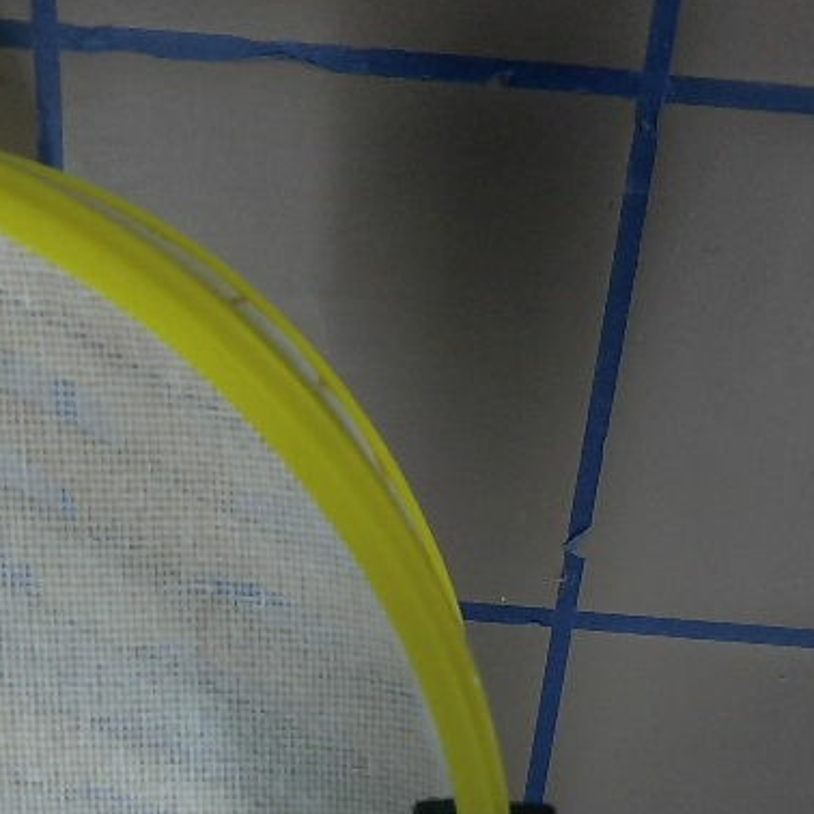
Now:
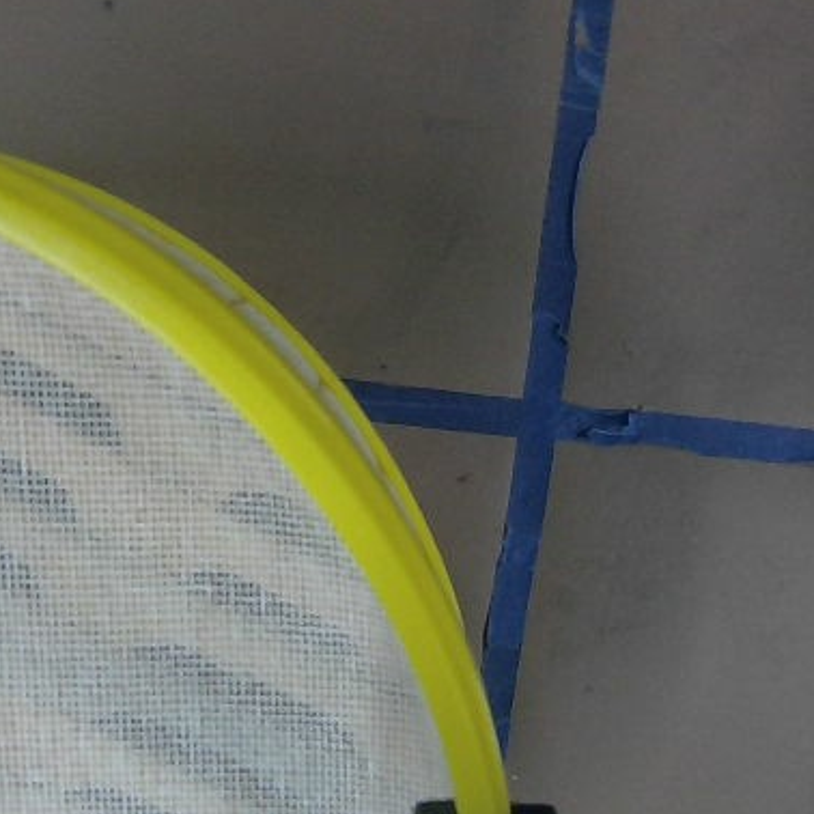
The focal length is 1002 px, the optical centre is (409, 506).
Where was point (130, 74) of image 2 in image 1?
out of view
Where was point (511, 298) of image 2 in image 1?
out of view
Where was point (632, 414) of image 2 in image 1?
[101, 28]
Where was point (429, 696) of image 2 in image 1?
moved
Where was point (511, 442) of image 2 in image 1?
[27, 52]
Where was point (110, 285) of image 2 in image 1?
moved
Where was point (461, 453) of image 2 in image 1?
out of view
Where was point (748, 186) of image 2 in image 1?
out of view
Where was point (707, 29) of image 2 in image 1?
out of view
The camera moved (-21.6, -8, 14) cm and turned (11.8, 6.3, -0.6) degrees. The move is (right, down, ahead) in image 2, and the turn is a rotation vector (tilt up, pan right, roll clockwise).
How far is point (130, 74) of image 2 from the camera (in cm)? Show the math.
In image 1: out of view, so can't triangulate
Estimated depth ≈ 23.3 cm
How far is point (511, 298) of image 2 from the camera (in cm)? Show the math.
In image 1: out of view, so can't triangulate
Estimated depth ≈ 24.9 cm
